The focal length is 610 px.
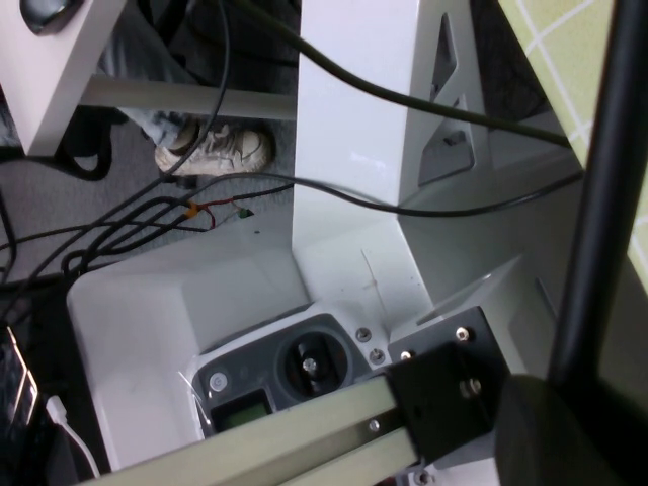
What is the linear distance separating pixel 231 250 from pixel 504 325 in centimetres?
34.3

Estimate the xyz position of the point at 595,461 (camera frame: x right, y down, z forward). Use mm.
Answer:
(37, 28, 85)

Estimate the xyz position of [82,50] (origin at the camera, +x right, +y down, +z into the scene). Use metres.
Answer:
(-0.310, -0.267, 0.801)

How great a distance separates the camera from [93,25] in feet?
2.520

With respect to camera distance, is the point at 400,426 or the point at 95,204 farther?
the point at 95,204

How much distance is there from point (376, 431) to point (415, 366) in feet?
0.135

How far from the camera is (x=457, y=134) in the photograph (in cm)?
56.2

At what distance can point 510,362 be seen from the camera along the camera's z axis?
12.99 inches

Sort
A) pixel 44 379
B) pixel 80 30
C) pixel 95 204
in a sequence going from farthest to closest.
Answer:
pixel 95 204, pixel 80 30, pixel 44 379

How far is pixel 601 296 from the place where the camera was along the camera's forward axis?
0.109 meters

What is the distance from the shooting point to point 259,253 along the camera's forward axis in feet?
2.031

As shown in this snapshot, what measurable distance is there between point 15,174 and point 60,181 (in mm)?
595

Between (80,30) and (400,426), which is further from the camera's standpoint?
(80,30)

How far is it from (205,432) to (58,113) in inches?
24.11

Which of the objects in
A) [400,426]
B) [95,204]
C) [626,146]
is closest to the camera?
[626,146]

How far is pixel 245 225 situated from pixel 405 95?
298 millimetres

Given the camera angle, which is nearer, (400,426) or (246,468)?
(246,468)

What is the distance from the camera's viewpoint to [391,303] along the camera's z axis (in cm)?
53.8

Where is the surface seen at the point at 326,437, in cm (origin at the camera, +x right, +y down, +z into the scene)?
(0.2, 7.8, 26.3)

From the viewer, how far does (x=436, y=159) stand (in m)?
0.553

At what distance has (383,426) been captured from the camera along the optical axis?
0.293 meters

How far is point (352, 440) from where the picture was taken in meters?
0.280

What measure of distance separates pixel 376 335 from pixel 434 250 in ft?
0.326
